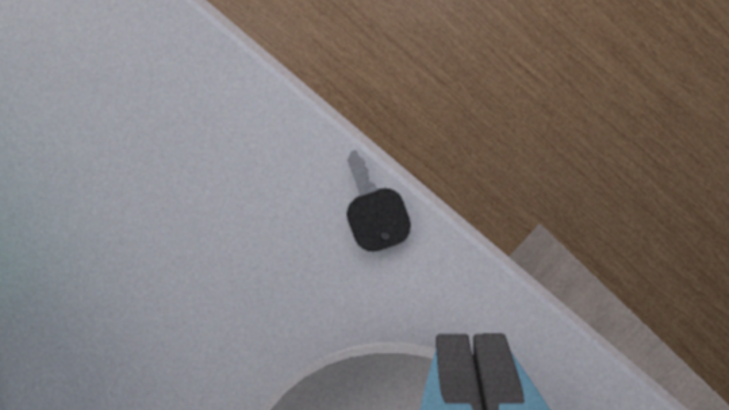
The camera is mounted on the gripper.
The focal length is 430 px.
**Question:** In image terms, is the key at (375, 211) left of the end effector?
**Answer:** Yes.

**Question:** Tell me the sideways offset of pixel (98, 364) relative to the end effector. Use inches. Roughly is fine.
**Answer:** Best guess: 6 inches left.

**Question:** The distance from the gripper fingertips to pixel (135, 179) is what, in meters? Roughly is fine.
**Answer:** The gap is 0.17 meters.

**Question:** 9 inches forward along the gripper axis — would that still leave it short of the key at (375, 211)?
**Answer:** No.

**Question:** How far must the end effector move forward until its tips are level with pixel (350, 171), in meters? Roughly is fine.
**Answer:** Something like 0.10 meters.

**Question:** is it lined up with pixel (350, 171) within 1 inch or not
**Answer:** No.

